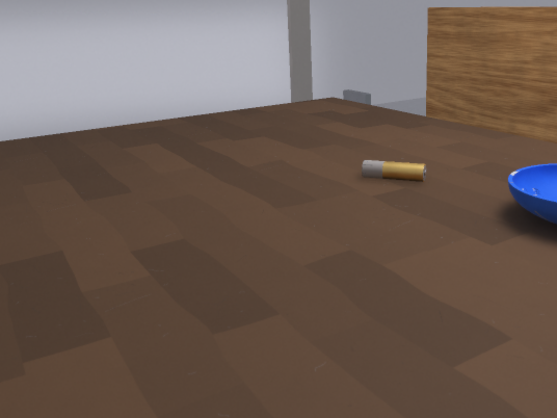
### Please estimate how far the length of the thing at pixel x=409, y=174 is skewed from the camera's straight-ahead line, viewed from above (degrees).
64 deg

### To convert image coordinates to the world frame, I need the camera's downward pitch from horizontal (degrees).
19 deg

